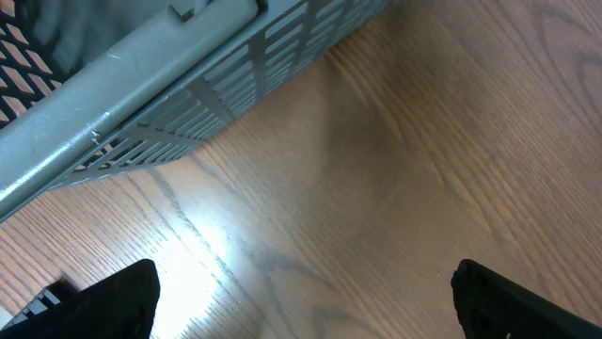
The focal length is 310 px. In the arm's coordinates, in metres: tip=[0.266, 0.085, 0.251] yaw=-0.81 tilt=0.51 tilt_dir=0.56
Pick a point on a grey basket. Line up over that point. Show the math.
Grey basket: pixel (210, 84)
Where the gripper would land: (276, 208)
Gap right in the image ≈ -0.041 m
Gap up in the image ≈ 0.080 m
Image right, in the arm's axes = (cos(yaw), sin(yaw)) = (cos(-0.81), sin(-0.81)) = (0.689, -0.724)
Image up, in the arm's axes = (-sin(yaw), cos(yaw)) = (0.724, 0.689)
Move = gap right * image right + gap up * image up = -0.041 * (0.689, -0.724) + 0.080 * (0.724, 0.689) = (0.030, 0.085) m
Goal = tip + move = (0.266, 0.085) + (0.030, 0.085) = (0.296, 0.170) m
Distance to move = sqrt(0.030^2 + 0.085^2) = 0.090 m
Lined up before moving (within 0.02 m)? 0.090 >= 0.02, so no
